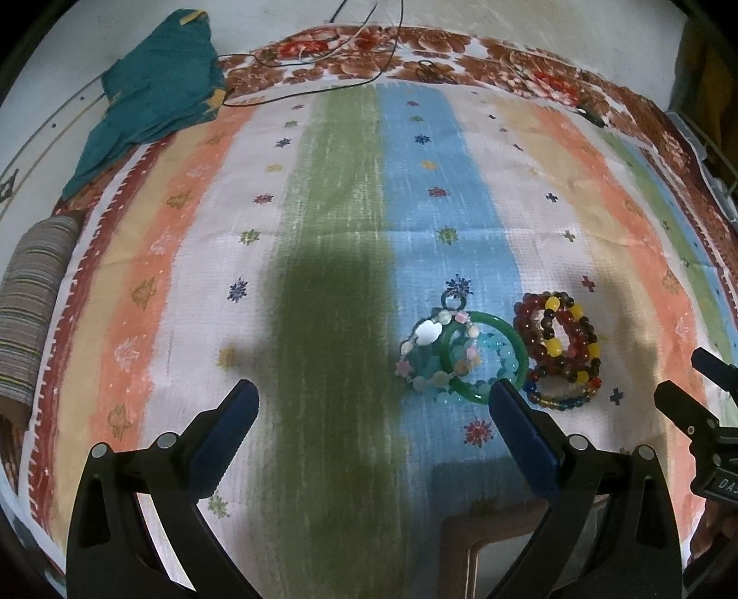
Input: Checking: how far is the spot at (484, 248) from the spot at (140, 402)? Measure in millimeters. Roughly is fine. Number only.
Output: 348
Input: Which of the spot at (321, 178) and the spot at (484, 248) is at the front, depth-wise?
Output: spot at (484, 248)
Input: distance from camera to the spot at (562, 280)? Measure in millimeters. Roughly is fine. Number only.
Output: 229
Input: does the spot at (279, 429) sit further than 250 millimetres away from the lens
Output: no
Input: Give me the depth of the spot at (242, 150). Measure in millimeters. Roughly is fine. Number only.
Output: 332
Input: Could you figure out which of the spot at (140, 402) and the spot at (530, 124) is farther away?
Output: spot at (530, 124)
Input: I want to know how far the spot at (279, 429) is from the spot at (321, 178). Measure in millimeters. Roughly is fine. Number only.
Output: 259
